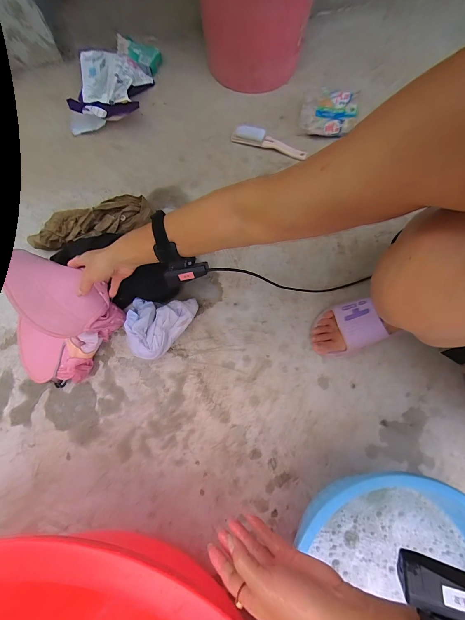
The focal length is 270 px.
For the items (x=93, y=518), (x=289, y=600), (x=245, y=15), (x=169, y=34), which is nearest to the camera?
(x=289, y=600)

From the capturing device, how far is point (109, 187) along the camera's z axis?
27.96 inches

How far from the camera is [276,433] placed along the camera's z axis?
0.553 m

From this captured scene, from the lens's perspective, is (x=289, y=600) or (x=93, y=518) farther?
(x=93, y=518)

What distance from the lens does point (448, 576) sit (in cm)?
22.6

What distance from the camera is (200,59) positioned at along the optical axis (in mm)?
800

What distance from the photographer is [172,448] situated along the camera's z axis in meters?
0.548

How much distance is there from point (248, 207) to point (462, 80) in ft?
0.622

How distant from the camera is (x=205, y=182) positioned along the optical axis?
28.50 inches

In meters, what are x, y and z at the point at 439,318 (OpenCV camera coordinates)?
(0.160, 0.006, 0.205)

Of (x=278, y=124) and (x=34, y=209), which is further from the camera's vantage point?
(x=278, y=124)

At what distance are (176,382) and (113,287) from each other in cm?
23.7

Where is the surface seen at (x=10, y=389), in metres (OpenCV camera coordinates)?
(-0.479, 0.172, 0.573)

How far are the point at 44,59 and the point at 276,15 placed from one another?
0.670 m

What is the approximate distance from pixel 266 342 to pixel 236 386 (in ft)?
0.386

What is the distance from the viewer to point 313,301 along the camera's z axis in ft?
2.060

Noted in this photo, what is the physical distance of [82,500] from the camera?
0.525 metres

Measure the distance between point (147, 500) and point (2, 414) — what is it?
35.6 cm

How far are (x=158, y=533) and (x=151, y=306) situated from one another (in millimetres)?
436

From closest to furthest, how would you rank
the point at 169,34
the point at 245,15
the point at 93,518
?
the point at 93,518 → the point at 245,15 → the point at 169,34

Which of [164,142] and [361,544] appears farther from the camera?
[164,142]

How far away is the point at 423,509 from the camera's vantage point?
0.458 metres

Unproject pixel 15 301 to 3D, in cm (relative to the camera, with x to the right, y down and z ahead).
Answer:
(-38.1, -1.5, 46.6)
